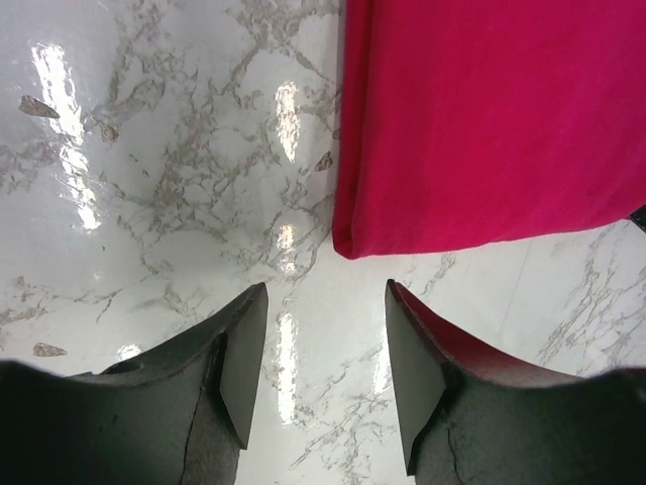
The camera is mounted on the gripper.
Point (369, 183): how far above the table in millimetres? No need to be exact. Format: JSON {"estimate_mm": 17}
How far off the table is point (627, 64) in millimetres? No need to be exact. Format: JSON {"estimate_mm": 16}
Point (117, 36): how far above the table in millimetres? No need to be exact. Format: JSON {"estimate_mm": 0}
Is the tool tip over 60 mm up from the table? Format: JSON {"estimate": false}
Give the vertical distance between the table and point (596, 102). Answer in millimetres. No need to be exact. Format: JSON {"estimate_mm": 17}
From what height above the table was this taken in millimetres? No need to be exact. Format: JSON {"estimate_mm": 140}
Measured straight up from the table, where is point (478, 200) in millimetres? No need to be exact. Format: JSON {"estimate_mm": 19}
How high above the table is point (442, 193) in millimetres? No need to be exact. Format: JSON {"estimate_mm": 18}
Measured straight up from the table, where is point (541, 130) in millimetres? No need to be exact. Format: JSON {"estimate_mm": 17}
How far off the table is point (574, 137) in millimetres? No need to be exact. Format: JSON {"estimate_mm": 18}
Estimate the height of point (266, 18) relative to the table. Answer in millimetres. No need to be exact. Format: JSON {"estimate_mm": 0}
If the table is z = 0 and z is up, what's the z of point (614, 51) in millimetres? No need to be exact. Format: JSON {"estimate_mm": 16}
